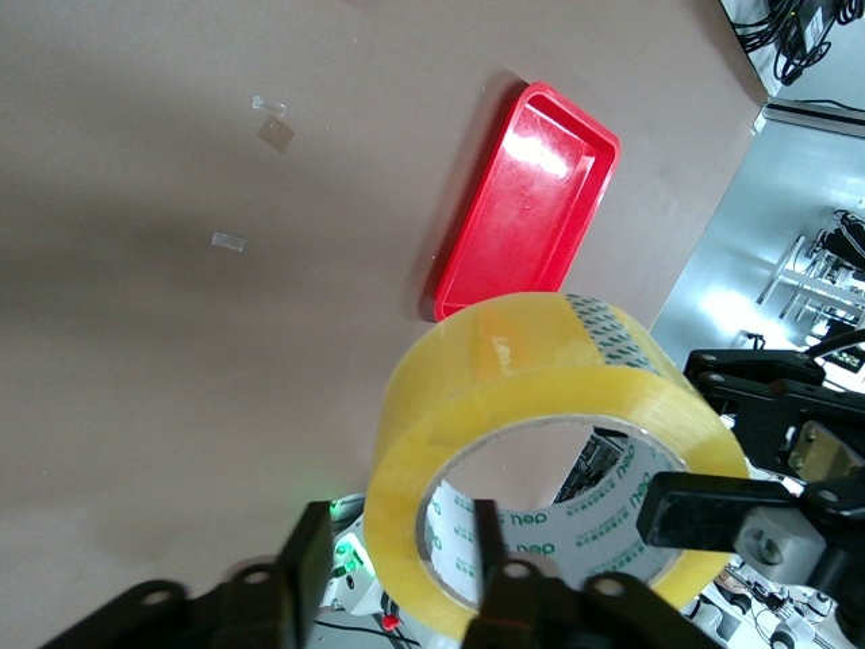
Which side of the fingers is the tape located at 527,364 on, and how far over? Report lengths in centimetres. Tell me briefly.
Best guess: 4.1 cm to the right.

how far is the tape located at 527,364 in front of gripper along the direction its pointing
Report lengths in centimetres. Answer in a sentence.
It's 1.9 cm.

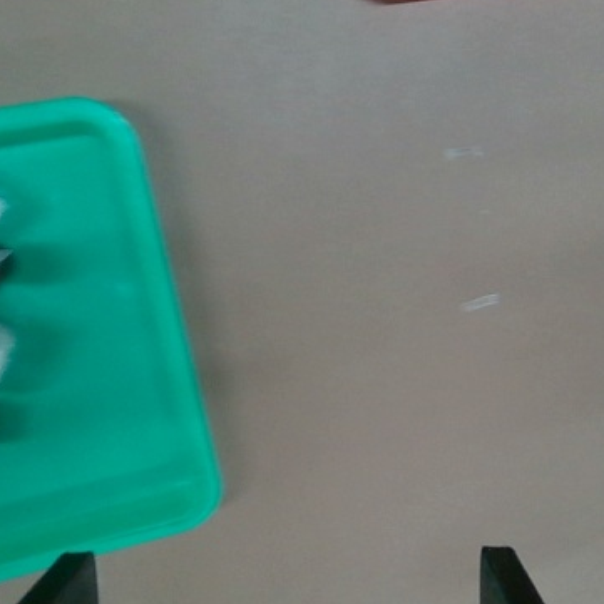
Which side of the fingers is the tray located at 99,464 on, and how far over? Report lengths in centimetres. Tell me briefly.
Best guess: 17.5 cm to the left.

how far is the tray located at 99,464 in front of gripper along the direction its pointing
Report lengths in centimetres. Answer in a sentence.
It's 34.0 cm.

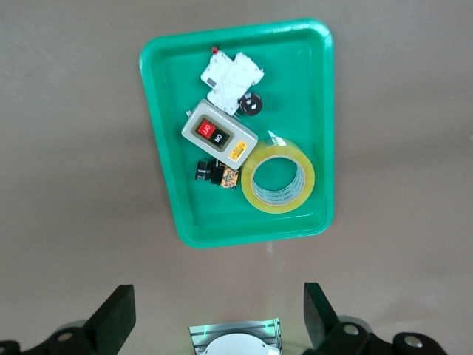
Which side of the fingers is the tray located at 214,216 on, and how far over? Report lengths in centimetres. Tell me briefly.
Best guess: 3.3 cm to the left.

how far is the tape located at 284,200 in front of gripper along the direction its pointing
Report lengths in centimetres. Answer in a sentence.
It's 28.9 cm.

